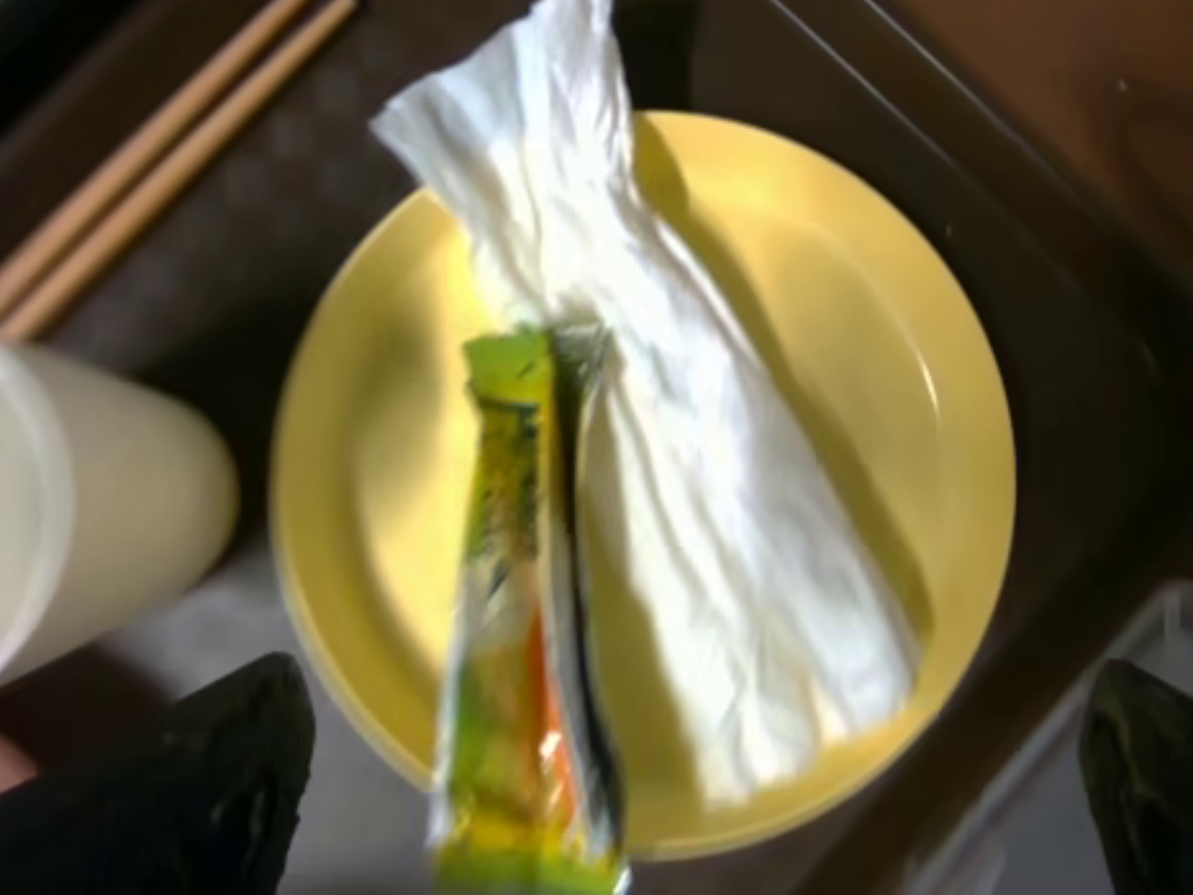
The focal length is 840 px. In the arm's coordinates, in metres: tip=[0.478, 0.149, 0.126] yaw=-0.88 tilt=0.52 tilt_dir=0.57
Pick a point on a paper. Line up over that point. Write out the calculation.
Paper: pixel (781, 627)
Spot straight below the gripper: (657, 606)
Error right in the picture ~ 0.031 m
Error up in the picture ~ -0.005 m
Picture right, in the arm's axes = (cos(yaw), sin(yaw)) = (cos(-0.88), sin(-0.88)) = (0.637, -0.771)
Picture up, in the arm's axes = (-sin(yaw), cos(yaw)) = (0.771, 0.637)
Move = error right * picture right + error up * picture up = 0.031 * (0.637, -0.771) + (-0.005) * (0.771, 0.637) = (0.016, -0.027) m
Goal = tip + move = (0.478, 0.149) + (0.016, -0.027) = (0.494, 0.122) m
Distance to move = sqrt(0.016**2 + (-0.027)**2) = 0.031 m
Lined up already (within 0.02 m)? 0.031 >= 0.02, so no
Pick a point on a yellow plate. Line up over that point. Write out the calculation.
Yellow plate: pixel (832, 275)
Spot straight below the gripper: (657, 606)
Error right in the picture ~ 0.048 m
Error up in the picture ~ 0.088 m
Picture right, in the arm's axes = (cos(yaw), sin(yaw)) = (cos(-0.88), sin(-0.88)) = (0.637, -0.771)
Picture up, in the arm's axes = (-sin(yaw), cos(yaw)) = (0.771, 0.637)
Move = error right * picture right + error up * picture up = 0.048 * (0.637, -0.771) + 0.088 * (0.771, 0.637) = (0.098, 0.019) m
Goal = tip + move = (0.478, 0.149) + (0.098, 0.019) = (0.576, 0.168) m
Distance to move = sqrt(0.098**2 + 0.019**2) = 0.100 m
Lined up already (within 0.02 m)? 0.100 >= 0.02, so no
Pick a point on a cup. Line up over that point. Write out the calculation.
Cup: pixel (52, 473)
Spot straight below the gripper: (657, 606)
Error right in the picture ~ -0.105 m
Error up in the picture ~ 0.031 m
Picture right, in the arm's axes = (cos(yaw), sin(yaw)) = (cos(-0.88), sin(-0.88)) = (0.637, -0.771)
Picture up, in the arm's axes = (-sin(yaw), cos(yaw)) = (0.771, 0.637)
Move = error right * picture right + error up * picture up = -0.105 * (0.637, -0.771) + 0.031 * (0.771, 0.637) = (-0.043, 0.101) m
Goal = tip + move = (0.478, 0.149) + (-0.043, 0.101) = (0.435, 0.250) m
Distance to move = sqrt((-0.043)**2 + 0.101**2) = 0.110 m
Lined up already (within 0.02 m)? 0.110 >= 0.02, so no
